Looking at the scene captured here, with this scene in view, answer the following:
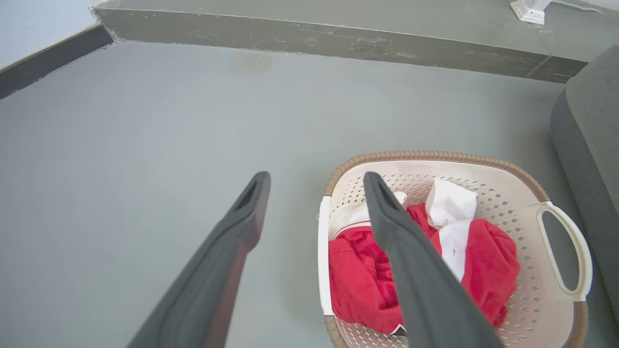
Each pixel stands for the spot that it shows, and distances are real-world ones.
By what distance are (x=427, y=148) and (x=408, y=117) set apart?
7.4 cm

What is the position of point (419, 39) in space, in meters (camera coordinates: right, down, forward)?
(0.232, -0.266, 0.488)

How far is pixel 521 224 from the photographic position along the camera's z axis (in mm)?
291

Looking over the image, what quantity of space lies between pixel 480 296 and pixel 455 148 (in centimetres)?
28.5

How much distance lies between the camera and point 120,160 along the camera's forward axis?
39.7 cm

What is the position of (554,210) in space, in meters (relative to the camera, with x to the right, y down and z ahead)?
(0.285, 0.053, 0.258)

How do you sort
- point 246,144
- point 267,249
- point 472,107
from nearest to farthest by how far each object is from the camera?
point 267,249 < point 246,144 < point 472,107

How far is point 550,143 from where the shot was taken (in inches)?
18.62

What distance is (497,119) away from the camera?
1.620 ft

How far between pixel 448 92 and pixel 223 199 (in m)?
0.518

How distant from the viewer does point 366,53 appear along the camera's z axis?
1.716ft

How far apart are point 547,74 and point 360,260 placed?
0.668 meters

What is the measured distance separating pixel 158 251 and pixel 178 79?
0.335 meters

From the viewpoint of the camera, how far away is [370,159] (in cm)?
27.7

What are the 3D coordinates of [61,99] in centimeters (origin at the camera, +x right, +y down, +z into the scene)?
(-48.8, -13.0, 43.8)

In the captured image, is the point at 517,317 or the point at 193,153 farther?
the point at 193,153

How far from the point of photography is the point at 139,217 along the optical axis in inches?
14.26

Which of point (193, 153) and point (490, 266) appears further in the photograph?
point (193, 153)

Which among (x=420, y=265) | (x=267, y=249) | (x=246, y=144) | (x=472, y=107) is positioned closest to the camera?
(x=420, y=265)

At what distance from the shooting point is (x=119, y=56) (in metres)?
0.493

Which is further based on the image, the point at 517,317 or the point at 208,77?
the point at 208,77

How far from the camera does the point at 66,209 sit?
0.357 metres

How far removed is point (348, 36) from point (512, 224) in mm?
438
